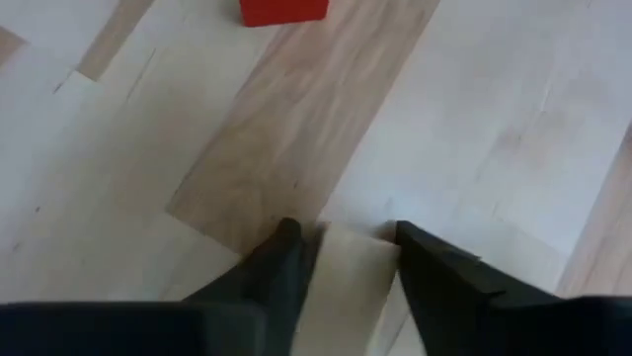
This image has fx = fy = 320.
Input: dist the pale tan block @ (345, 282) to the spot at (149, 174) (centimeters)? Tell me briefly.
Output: The distance from the pale tan block @ (345, 282) to the spot at (149, 174) is 6.9cm.
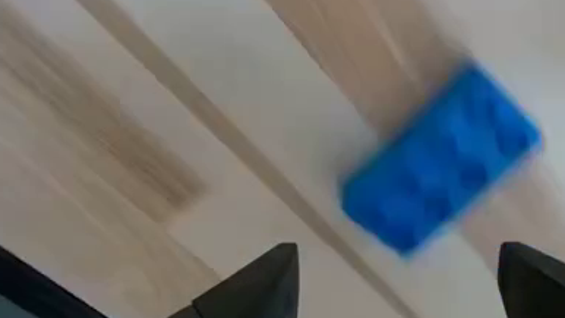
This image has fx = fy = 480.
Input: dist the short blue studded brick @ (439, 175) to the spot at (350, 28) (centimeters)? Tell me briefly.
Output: The distance from the short blue studded brick @ (439, 175) to the spot at (350, 28) is 5.6cm.
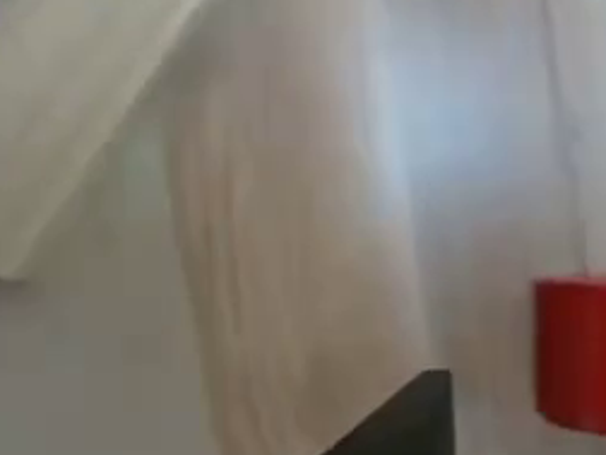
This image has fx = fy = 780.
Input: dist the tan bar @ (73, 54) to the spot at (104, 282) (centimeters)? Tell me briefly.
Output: The distance from the tan bar @ (73, 54) to the spot at (104, 282) is 4.1cm.
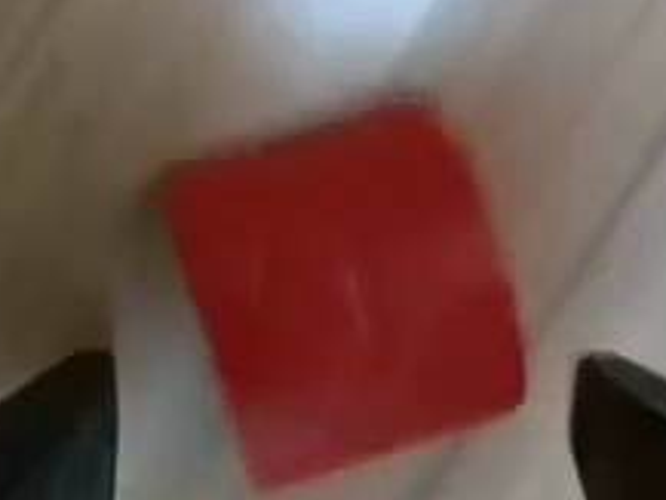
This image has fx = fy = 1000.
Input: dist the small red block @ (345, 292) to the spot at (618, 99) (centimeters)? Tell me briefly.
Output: The distance from the small red block @ (345, 292) to the spot at (618, 99) is 4.3cm.
